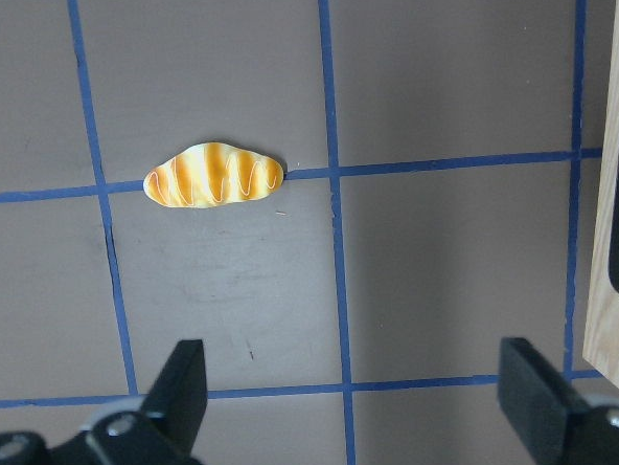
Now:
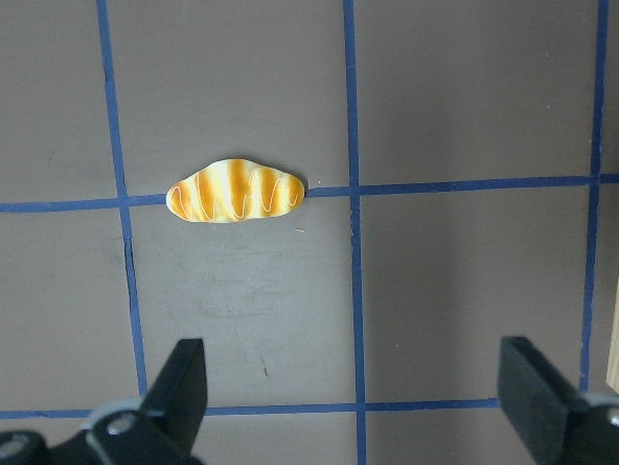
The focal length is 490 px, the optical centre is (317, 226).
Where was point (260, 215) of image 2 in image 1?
[239, 199]
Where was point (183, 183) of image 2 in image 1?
[160, 169]
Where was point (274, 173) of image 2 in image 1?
[252, 156]
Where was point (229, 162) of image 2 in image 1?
[206, 146]
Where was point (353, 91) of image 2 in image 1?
[330, 70]
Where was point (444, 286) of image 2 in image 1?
[427, 265]
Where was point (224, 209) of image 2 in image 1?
[202, 194]
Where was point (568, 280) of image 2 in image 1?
[551, 256]
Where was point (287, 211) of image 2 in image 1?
[266, 194]
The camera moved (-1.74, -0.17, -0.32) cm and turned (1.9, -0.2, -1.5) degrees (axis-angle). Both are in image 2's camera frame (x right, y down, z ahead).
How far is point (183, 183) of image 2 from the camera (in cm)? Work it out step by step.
In image 1: (160, 169)
Lens distortion: small
With the camera's turn undone = (160, 169) rotated by (-1.9, 0.2, 1.5) degrees = (164, 181)
Parallax in x = 164 - 183 = -19 px
Pixels from centre = 164 - 317 = -153 px
Depth = (focal length * move right - pixels from centre * move ahead) / parallax = (490 * (-1.74) - (-153) * (-0.32)) / (-19) = (-852.6 - 48.96) / (-19) = -901.56 / (-19) = 47.5 cm
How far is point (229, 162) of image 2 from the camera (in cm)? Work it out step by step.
In image 1: (206, 146)
Lens distortion: small
With the camera's turn undone = (206, 146) rotated by (-1.9, 0.2, 1.5) degrees = (210, 160)
Parallax in x = 210 - 229 = -19 px
Pixels from centre = 210 - 317 = -107 px
Depth = (focal length * move right - pixels from centre * move ahead) / parallax = (490 * (-1.74) - (-107) * (-0.32)) / (-19) = (-852.6 - 34.24) / (-19) = -886.84 / (-19) = 46.7 cm
